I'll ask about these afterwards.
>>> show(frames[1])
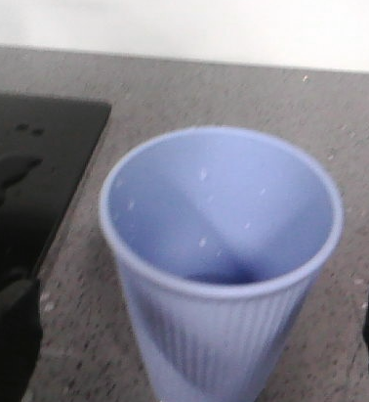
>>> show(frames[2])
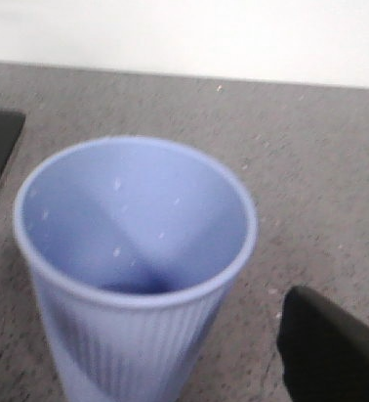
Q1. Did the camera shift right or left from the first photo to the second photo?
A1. right

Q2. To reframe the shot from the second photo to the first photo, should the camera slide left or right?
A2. left

